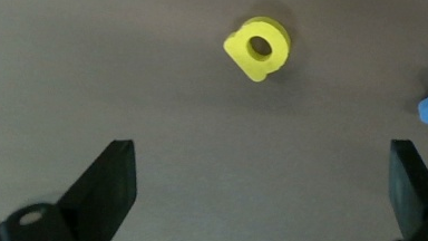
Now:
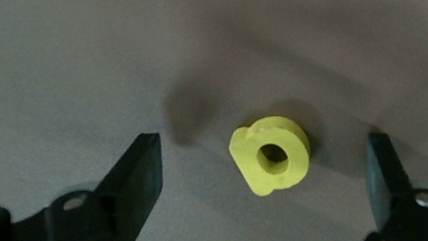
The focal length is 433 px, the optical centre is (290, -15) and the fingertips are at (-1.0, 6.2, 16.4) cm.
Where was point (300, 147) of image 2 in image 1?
[280, 37]
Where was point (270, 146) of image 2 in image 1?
[256, 38]
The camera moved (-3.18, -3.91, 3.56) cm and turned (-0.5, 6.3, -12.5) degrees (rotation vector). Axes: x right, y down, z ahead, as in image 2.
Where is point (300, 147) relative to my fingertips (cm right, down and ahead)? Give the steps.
In image 1: (280, 37)
Lens distortion: small
With the camera's turn undone = (280, 37) rotated by (0.5, -6.3, 12.5) degrees = (222, 25)
Disparity in y = 25 - 147 = -122 px
Pixels from centre = 25 - (-15) = 40 px
Depth = (focal length * move down - pixels from centre * move ahead) / disparity = (433 * (-3.91) - 40 * 3.56) / (-122) = (-1693.03 - 142.4) / (-122) = -1835.43 / (-122) = 15.0 cm
Right of the camera = (x - centre x) * depth / focal length = (300 - 290) * 15.0 / 433 = 0.3 cm
Down from the camera = (y - centre y) * depth / focal length = (147 - (-15)) * 15.0 / 433 = 5.6 cm
Offset = (right, down, depth) - fingertips = (0.3, 5.6, 15.0) - (-1.0, 6.2, 16.4) = (1.3, -0.6, -1.4) cm
Would the fingertips close on that exact spot? yes
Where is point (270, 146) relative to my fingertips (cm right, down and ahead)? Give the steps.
In image 1: (256, 38)
Lens distortion: small
With the camera's turn undone = (256, 38) rotated by (0.5, -6.3, 12.5) degrees = (197, 21)
Disparity in y = 21 - 146 = -125 px
Pixels from centre = 21 - (-15) = 36 px
Depth = (focal length * move down - pixels from centre * move ahead) / disparity = (433 * (-3.91) - 36 * 3.56) / (-125) = (-1693.03 - 128.16) / (-125) = -1821.19 / (-125) = 14.6 cm
Right of the camera = (x - centre x) * depth / focal length = (270 - 290) * 14.6 / 433 = -0.7 cm
Down from the camera = (y - centre y) * depth / focal length = (146 - (-15)) * 14.6 / 433 = 5.4 cm
Offset = (right, down, depth) - fingertips = (-0.7, 5.4, 14.6) - (-1.0, 6.2, 16.4) = (0.3, -0.8, -1.8) cm
Would the fingertips close on that exact spot? yes
